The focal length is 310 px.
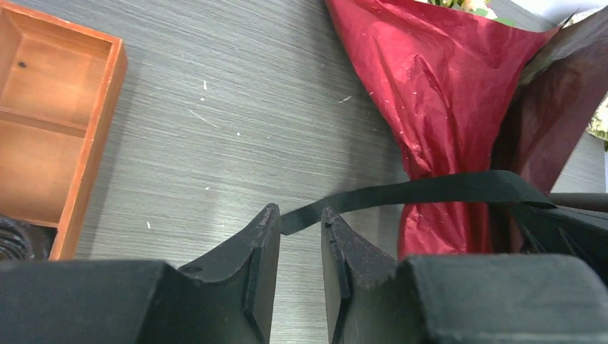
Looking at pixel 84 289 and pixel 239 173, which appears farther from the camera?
pixel 239 173

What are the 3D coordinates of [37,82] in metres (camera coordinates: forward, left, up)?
(0.290, 0.252, 0.086)

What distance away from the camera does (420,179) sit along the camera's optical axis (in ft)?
1.085

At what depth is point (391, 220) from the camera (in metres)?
0.437

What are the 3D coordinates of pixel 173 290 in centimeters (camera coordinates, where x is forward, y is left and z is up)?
(3.7, 1.6, -1.4)

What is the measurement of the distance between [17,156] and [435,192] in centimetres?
38.3

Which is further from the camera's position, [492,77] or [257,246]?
[492,77]

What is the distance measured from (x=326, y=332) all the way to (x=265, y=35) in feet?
1.245

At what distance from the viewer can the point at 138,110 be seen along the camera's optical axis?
1.067 feet

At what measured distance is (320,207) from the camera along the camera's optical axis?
391mm

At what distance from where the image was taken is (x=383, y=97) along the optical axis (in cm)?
34.4

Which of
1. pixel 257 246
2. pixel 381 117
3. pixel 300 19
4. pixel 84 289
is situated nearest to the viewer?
pixel 84 289

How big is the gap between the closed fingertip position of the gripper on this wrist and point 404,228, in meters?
0.197

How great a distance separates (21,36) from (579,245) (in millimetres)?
484

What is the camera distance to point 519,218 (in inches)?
9.26

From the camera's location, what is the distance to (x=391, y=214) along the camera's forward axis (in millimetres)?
439

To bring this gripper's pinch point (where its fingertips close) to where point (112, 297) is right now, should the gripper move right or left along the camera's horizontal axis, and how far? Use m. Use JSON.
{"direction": "left", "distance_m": 0.017}

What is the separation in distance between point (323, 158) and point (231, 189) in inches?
4.98

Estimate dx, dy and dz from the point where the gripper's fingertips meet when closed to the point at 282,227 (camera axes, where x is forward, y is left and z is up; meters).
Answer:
(0.222, 0.023, -0.046)

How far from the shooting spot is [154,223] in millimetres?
319

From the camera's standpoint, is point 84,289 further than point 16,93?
No

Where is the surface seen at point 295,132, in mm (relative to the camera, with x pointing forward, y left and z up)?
(394, 11, 53)

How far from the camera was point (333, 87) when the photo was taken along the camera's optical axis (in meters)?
0.425

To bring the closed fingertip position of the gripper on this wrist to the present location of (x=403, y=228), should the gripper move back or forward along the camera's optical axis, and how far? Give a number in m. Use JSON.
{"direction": "forward", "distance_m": 0.167}

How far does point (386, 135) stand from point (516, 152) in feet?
0.627

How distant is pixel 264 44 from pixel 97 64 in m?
0.187

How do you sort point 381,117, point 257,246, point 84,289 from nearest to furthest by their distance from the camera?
1. point 84,289
2. point 257,246
3. point 381,117
